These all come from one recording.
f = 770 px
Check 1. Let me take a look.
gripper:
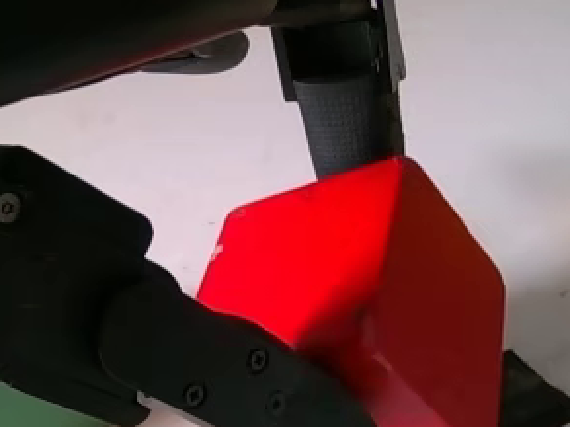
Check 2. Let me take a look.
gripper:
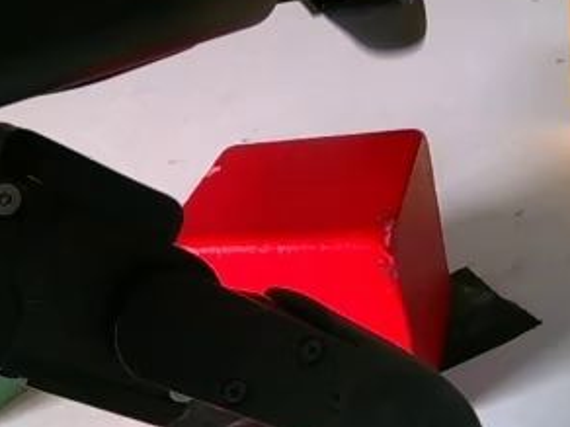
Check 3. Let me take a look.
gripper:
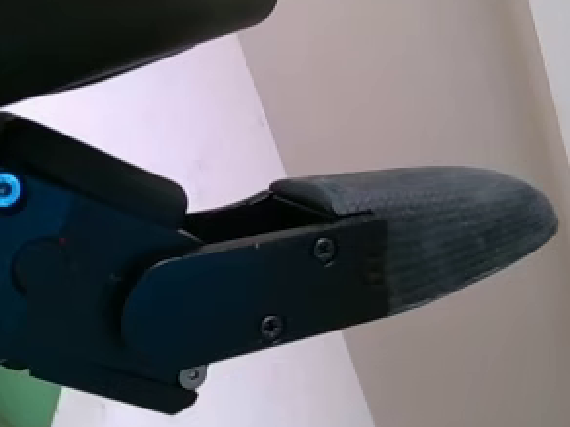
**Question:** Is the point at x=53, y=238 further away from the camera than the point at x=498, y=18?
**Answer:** No

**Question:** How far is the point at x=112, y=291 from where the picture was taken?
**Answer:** 8.7 centimeters

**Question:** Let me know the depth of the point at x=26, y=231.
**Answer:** 8.0 centimeters

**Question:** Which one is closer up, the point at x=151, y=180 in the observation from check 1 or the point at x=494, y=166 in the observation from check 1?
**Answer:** The point at x=494, y=166 in the observation from check 1

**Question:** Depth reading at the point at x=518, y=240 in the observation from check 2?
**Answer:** 19.2 centimeters

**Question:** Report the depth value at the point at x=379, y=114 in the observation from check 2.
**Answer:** 25.8 centimeters

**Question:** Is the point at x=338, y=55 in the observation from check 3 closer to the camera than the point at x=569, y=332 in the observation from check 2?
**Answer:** No

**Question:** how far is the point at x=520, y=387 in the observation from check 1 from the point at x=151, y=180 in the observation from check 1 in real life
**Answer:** 18.1 centimeters

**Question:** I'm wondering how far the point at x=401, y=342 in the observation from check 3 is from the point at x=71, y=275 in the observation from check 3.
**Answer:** 60.1 centimeters

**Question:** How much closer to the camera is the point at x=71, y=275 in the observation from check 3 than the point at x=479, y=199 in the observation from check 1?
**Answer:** 16.6 centimeters

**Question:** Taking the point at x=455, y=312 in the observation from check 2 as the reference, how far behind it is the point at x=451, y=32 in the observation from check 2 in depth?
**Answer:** 12.8 centimeters

